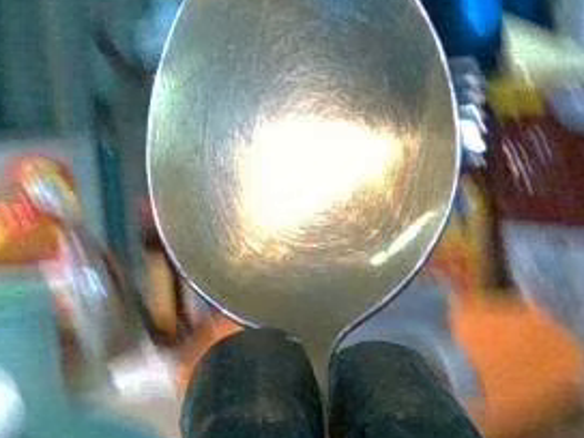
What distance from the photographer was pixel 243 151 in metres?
0.125

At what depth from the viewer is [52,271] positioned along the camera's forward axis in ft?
1.809

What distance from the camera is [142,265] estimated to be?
0.602 m

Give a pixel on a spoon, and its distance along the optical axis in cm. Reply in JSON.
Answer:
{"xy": [303, 114], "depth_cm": 12.5}

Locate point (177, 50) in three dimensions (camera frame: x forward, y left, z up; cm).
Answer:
(12.7, 1.7, 2.4)

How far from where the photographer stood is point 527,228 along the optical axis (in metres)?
0.449

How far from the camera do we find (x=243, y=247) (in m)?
0.121

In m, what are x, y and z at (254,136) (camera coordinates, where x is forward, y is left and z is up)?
(0.125, 0.006, 0.011)

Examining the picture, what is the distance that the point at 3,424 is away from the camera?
28.1 centimetres

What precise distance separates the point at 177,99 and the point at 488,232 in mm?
362

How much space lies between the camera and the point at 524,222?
450 mm

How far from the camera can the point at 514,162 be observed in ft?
1.518

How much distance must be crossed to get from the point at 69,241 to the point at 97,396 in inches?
4.20

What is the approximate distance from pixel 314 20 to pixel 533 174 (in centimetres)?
34.9
